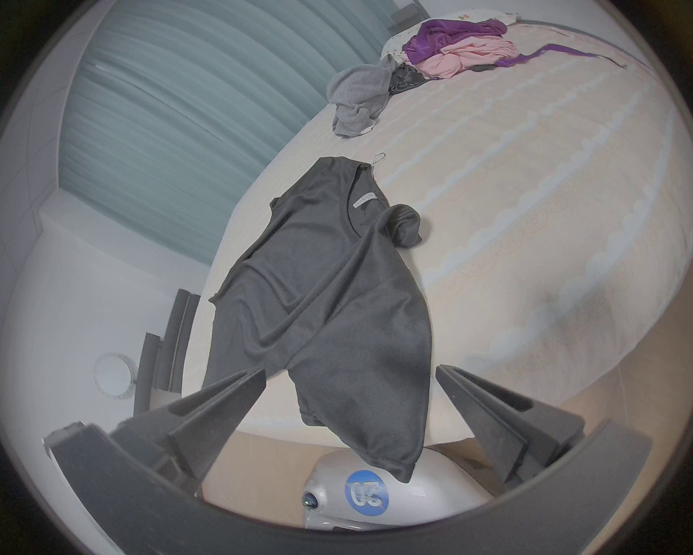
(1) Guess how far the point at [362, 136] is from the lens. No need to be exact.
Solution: 0.35 meters
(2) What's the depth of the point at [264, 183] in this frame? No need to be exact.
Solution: 0.85 meters
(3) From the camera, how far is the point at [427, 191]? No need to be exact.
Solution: 0.19 meters
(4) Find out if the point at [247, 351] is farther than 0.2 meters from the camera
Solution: yes
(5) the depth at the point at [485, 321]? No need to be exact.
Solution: 0.11 meters
